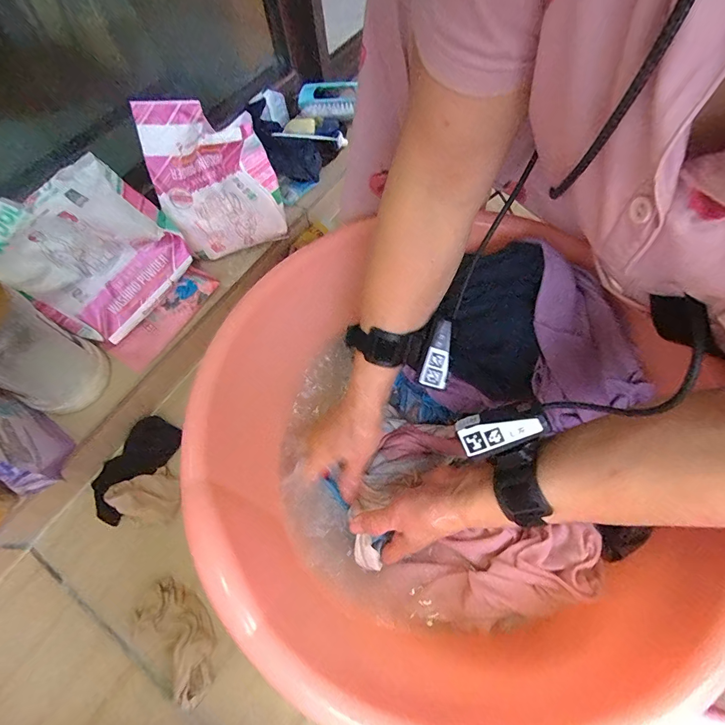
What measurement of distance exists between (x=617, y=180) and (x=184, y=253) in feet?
1.640

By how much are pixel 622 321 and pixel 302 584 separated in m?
0.404

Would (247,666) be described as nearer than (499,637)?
No

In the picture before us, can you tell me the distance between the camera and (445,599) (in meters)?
0.389

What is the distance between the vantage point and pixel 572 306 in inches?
15.39

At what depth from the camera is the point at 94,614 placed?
0.450m

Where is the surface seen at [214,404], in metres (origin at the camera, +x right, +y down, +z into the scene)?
(-0.144, 0.041, 0.372)

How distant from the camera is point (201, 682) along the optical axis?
1.322 ft

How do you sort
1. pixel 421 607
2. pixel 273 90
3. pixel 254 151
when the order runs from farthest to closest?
pixel 273 90 → pixel 254 151 → pixel 421 607

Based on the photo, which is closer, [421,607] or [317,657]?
[317,657]

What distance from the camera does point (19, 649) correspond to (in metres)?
0.442

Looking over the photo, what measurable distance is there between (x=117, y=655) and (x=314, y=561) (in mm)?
260

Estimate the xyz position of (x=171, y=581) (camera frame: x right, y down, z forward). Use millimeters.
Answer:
(-226, 260, 453)

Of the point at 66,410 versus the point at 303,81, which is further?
the point at 303,81

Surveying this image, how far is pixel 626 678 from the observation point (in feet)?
0.839

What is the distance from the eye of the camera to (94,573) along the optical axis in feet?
1.556

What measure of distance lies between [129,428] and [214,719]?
35.5 cm

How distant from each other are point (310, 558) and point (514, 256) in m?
0.381

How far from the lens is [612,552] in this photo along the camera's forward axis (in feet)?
1.236

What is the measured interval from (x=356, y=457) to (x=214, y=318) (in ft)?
1.073

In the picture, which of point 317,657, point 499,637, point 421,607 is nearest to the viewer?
point 317,657

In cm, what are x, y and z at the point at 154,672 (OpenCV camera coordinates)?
(-22.5, 33.5, 41.5)

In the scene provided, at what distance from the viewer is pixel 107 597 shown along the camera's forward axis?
45.8cm
